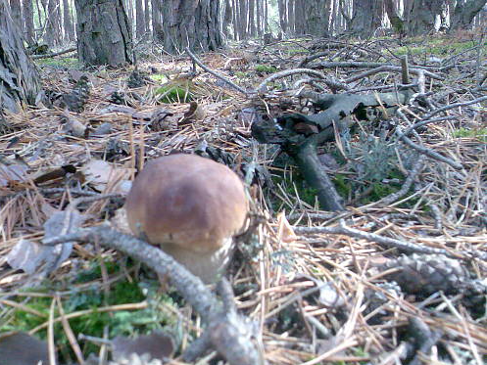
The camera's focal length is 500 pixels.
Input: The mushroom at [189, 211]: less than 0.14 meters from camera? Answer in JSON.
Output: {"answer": false}
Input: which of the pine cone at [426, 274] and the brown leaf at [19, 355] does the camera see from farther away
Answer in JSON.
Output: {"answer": "pine cone"}
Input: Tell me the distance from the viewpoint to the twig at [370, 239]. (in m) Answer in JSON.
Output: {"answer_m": 0.295}
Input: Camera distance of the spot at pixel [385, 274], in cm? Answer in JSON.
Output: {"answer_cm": 27.1}
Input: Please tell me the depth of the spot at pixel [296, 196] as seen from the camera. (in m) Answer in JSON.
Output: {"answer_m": 0.356}
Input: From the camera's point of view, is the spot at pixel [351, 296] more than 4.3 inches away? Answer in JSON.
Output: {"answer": true}
